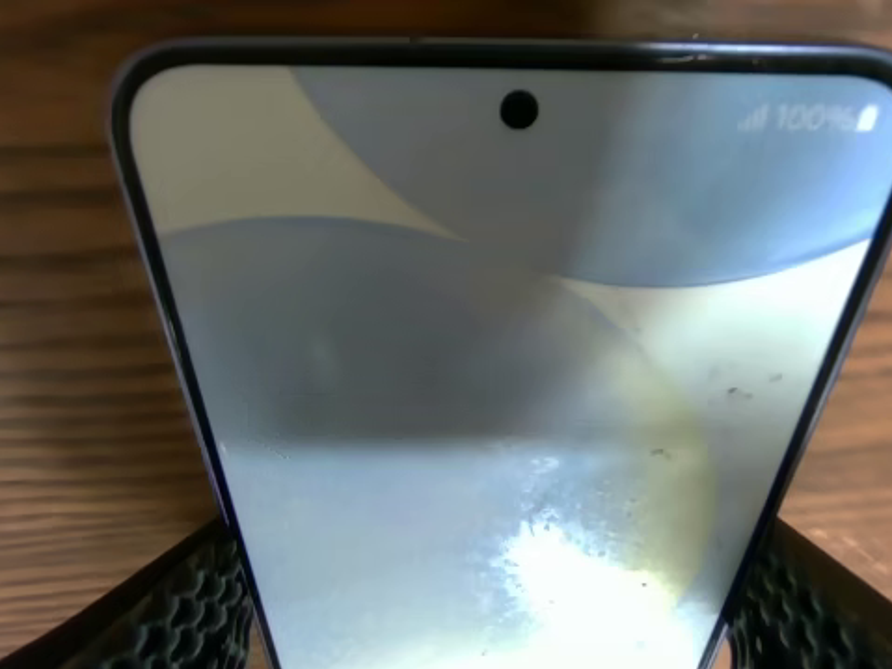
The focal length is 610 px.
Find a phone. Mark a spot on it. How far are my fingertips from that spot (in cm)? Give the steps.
Where the fingertips would meet: at (464, 550), depth: about 9.5 cm
Phone: at (516, 252), depth: about 6.2 cm
Forward = object depth - fingertip depth = 6.2 - 9.5 = -3.3 cm
Right of the fingertips: about 0.6 cm
Down from the fingertips: about -4.2 cm
Straight-line distance = sqrt(forward^2 + right^2 + down^2) = sqrt((-3.3)^2 + 0.6^2 + (-4.2)^2) = 5.4 cm
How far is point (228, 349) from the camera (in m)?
0.068
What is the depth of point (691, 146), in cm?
5.6
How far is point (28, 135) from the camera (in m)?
0.062
